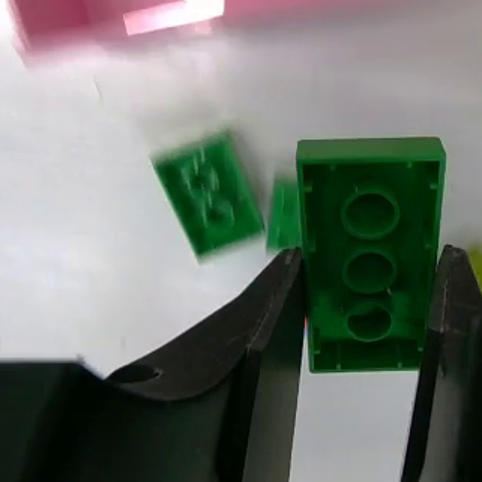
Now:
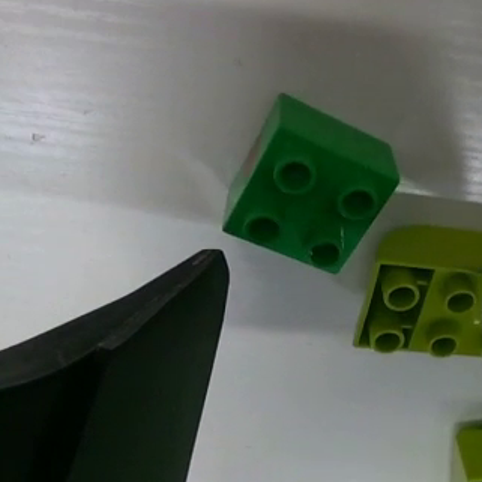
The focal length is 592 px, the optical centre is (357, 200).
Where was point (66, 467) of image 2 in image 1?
on the gripper
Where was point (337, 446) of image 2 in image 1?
[404, 408]
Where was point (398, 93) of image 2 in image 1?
[447, 161]
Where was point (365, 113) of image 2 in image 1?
hidden
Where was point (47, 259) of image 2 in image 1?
[249, 258]
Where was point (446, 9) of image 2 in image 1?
[470, 119]
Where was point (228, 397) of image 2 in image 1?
hidden
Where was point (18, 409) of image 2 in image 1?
on the gripper
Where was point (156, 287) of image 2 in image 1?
on the gripper
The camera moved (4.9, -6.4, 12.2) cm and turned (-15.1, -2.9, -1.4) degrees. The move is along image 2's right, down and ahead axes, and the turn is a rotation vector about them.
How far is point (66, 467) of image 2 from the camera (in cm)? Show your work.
Same point in image 1: it moves with the camera, so can't triangulate
Depth ≈ 7.4 cm
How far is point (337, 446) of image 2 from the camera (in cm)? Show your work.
Same point in image 1: (404, 408)
Lens distortion: small
With the camera's turn undone = (404, 408) rotated by (15.1, 2.9, 1.4) degrees = (428, 246)
Disparity in y = 246 − 446 = -200 px
Pixels from centre = 246 − 200 = 46 px
Depth = (focal length × move down − pixels from centre × move ahead) / disparity = (592 × (-6.4) − 46 × 12.2) / (-200) = (-3788.8 − 561.2) / (-200) = -4350 / (-200) = 21.8 cm
